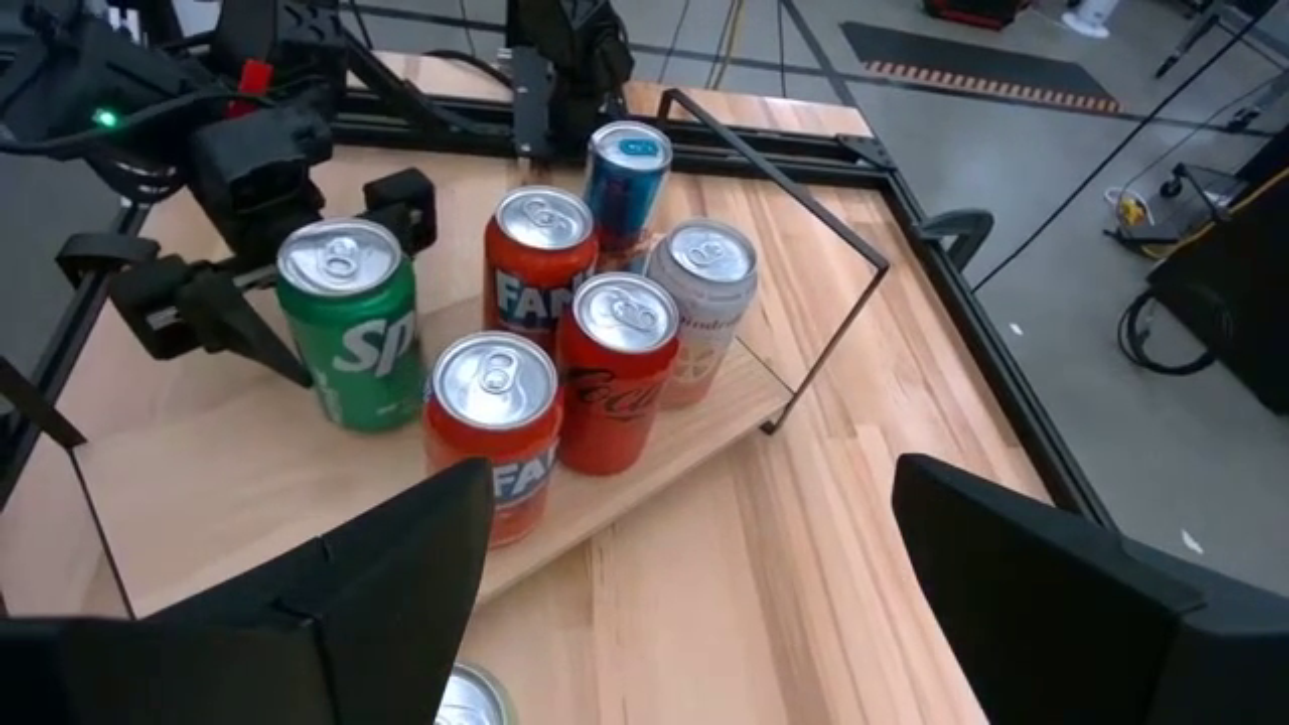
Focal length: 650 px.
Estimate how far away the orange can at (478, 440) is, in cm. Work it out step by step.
True size ≈ 6.0 cm
Opposite edges: (425, 440), (556, 440)
Apparent size = 556 - 425 = 131 px
Depth = focal length · true size / apparent size = 650 · 6.0 / 131 = 29.8 cm
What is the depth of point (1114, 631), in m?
0.064
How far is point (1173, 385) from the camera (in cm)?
200.5
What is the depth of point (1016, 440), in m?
0.568
